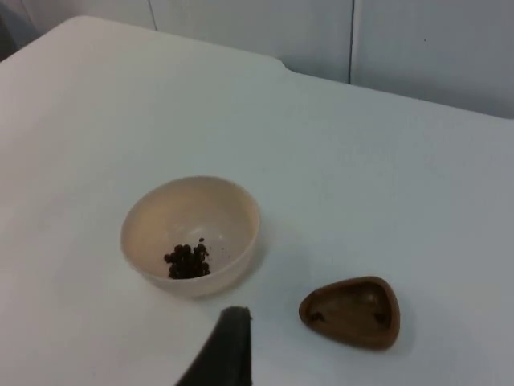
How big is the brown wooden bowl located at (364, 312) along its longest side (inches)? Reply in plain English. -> I'd say 4 inches.
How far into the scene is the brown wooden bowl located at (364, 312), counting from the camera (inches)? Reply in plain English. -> Maybe 19 inches.
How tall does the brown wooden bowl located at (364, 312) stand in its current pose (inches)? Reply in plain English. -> It stands 1 inch high.
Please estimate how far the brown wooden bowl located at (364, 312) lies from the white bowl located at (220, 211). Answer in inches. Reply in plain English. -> It's about 8 inches.
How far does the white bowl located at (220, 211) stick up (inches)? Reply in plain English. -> It stands 3 inches high.
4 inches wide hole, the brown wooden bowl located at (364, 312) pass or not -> yes
